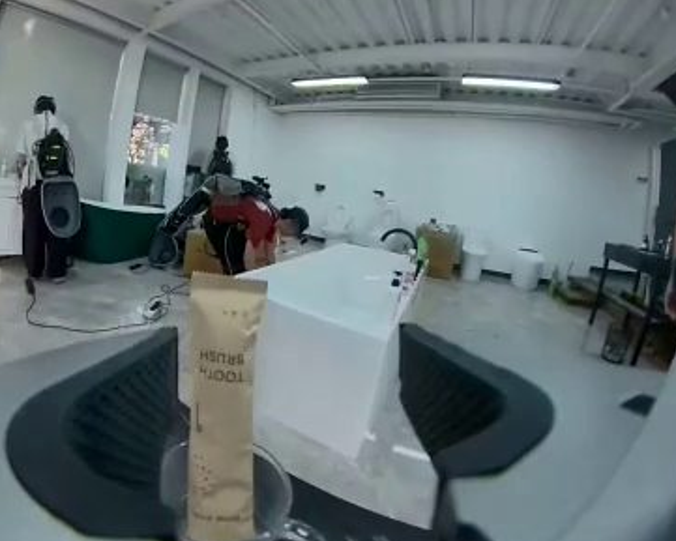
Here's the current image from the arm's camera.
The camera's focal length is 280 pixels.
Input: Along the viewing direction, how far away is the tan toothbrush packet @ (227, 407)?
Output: 0.16 meters
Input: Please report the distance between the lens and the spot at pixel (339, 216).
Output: 4.81 meters
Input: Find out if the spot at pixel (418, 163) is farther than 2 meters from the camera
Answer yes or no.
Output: yes
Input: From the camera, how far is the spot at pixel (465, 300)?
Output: 3.20 meters
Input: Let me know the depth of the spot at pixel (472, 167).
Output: 4.10 meters
